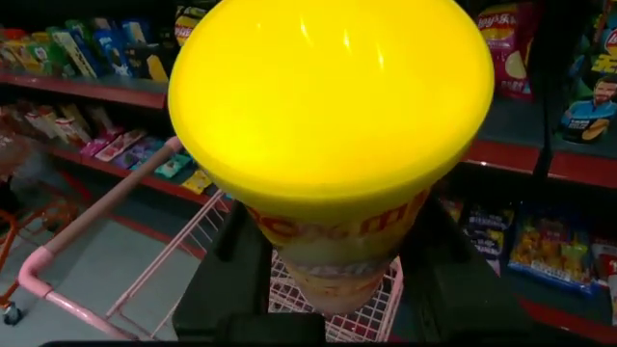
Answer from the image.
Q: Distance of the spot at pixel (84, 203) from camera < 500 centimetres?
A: Yes
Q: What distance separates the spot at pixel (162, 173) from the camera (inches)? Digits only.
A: 49.1
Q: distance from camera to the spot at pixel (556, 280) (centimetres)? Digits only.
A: 71.8
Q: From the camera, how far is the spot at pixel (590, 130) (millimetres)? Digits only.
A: 472
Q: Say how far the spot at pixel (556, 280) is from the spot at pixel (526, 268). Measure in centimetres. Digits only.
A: 6.0
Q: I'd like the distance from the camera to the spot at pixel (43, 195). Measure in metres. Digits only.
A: 2.152
